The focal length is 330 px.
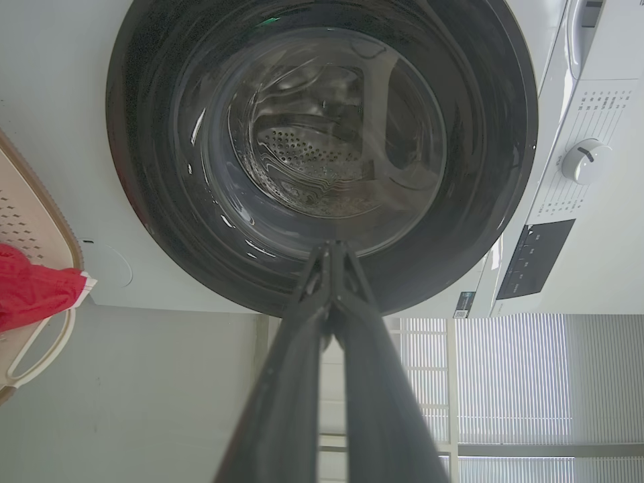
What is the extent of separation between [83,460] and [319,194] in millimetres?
714

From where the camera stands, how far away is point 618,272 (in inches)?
21.36

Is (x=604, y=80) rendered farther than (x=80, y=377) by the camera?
No

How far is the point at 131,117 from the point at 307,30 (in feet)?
0.731

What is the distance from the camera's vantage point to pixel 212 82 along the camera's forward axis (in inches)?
15.13

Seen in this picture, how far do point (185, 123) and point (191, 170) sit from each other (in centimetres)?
5.8

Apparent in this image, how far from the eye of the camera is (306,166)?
0.493 meters

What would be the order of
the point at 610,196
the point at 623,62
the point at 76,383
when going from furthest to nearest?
the point at 76,383, the point at 610,196, the point at 623,62

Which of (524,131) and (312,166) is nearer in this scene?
(524,131)

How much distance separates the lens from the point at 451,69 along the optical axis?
0.330 m

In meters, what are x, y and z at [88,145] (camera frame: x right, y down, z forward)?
(-0.316, -0.130, 0.447)

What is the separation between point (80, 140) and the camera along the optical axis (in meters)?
0.444

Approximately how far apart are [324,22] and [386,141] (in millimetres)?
161

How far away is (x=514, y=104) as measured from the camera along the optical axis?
0.331m

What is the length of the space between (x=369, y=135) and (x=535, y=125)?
198 millimetres

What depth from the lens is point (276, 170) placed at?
1.648 ft

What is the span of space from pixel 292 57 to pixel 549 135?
333mm

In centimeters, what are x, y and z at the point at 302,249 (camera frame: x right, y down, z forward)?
(-3.0, 1.2, 51.2)

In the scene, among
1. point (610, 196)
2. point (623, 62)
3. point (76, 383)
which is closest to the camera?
point (623, 62)

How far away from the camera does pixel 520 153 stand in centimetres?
35.4

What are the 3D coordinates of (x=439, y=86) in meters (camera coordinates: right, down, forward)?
(0.129, -0.170, 0.350)

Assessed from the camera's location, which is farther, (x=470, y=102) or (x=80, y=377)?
(x=80, y=377)

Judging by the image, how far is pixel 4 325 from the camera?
1.307 ft
